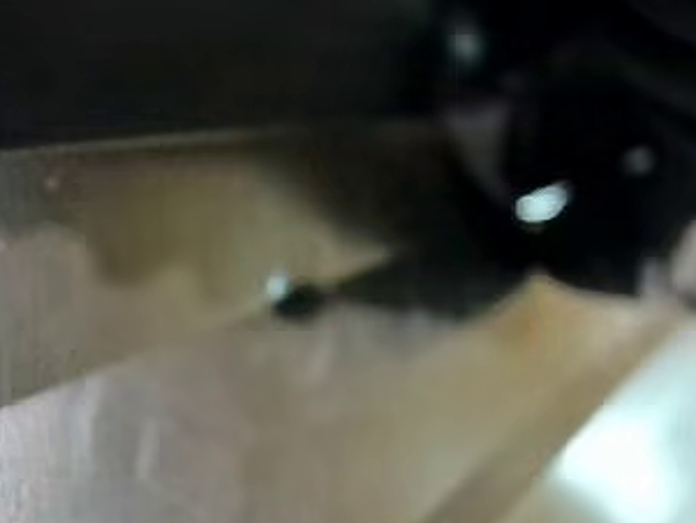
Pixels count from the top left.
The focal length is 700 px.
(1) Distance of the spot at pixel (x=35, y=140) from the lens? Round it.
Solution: 3 in
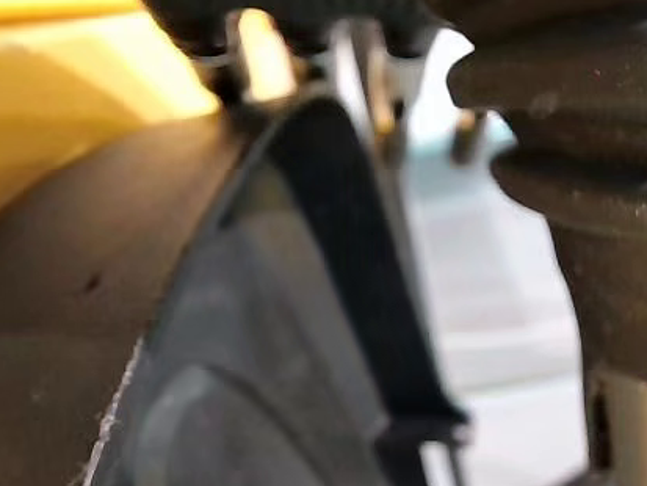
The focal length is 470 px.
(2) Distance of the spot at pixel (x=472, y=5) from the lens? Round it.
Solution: 2 in
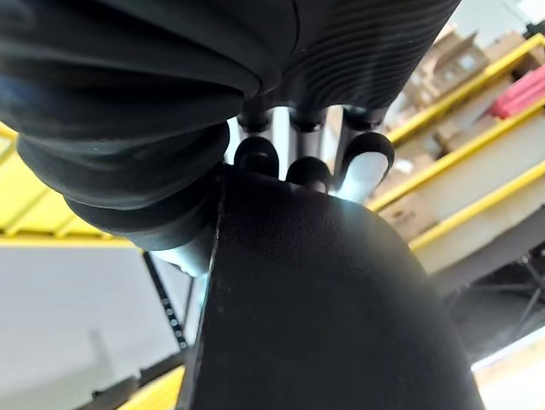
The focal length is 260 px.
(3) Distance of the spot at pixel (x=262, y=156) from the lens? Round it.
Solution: 4 in
